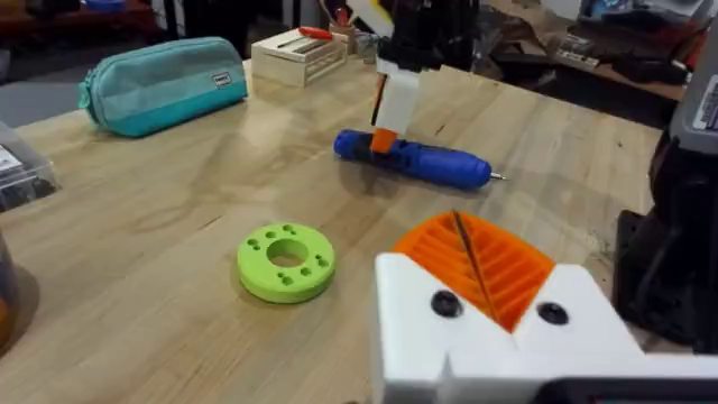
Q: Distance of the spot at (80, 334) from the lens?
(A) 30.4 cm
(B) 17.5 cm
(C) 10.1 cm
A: A
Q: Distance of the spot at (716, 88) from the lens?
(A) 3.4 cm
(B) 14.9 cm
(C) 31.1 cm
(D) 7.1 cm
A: C
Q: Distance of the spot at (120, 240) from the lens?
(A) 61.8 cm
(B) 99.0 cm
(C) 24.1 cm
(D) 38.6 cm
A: D
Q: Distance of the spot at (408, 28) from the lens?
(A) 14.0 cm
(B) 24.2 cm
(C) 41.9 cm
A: C
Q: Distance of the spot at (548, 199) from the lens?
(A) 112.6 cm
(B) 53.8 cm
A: B
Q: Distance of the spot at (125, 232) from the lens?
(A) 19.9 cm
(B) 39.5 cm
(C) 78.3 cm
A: B
